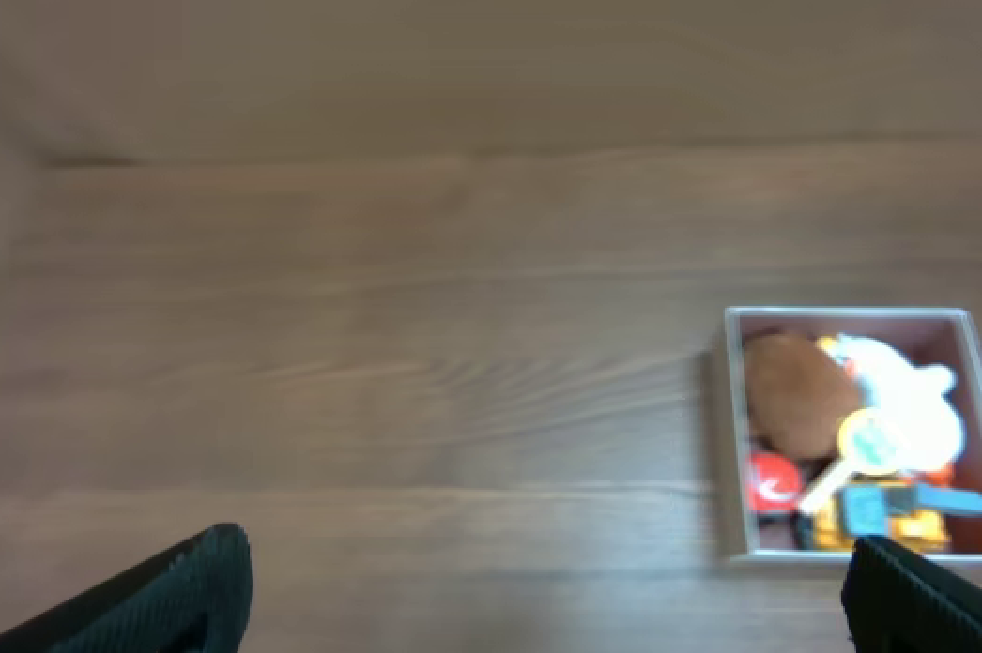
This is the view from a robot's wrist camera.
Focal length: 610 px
In order to align with the brown plush, should the arm translate left or right?
=> right
Along the gripper's pointing direction, would the brown plush lie beyond a 31 inches advance? Reply YES or NO.
=> NO
